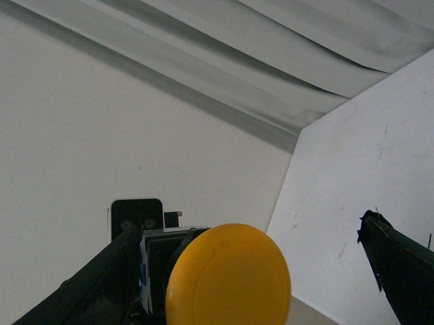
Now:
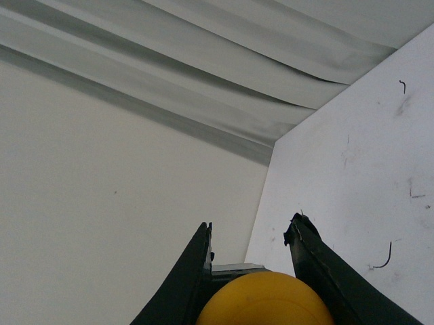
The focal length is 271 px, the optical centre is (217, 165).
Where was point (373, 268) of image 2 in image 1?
hidden
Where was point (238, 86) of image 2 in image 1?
[272, 68]
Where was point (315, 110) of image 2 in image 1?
[349, 98]
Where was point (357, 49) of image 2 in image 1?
[406, 34]
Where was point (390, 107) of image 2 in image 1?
out of view
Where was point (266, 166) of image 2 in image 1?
[290, 153]
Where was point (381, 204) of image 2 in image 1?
[421, 195]
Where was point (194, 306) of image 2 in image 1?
on the gripper
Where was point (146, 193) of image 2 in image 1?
[169, 171]
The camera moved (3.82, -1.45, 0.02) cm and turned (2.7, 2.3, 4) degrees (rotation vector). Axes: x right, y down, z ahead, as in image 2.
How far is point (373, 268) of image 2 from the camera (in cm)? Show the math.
Match in image 1: hidden, so can't triangulate
Depth by eye: about 35.4 cm
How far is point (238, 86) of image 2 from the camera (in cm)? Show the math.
Match in image 1: (272, 68)
Lens distortion: small
With the camera's turn undone = (272, 68) rotated by (-2.7, -2.3, -4) degrees = (254, 80)
Parallax in x = 254 - 238 = 16 px
Pixels from centre = 254 - 217 = 37 px
Depth = (focal length * move right - pixels from centre * move ahead) / parallax = (271 * 3.82 - 37 * 0.02) / 16 = (1035.22 - 0.74) / 16 = 1034.48 / 16 = 64.7 cm
